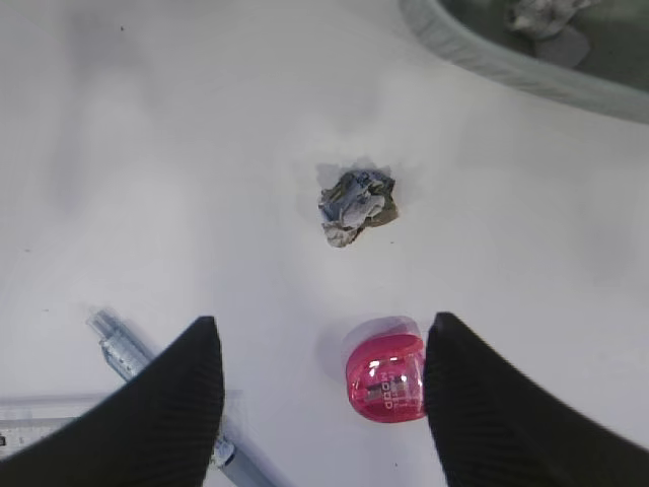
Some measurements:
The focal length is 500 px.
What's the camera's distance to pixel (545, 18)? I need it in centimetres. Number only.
20.3
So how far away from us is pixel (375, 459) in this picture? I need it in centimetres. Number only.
25.6
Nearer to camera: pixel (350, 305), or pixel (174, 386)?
pixel (174, 386)
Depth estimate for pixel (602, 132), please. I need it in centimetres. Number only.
22.9
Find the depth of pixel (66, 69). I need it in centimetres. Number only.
22.6
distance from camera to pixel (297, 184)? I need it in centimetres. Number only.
23.3
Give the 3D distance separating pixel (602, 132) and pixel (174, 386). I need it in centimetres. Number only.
22.0
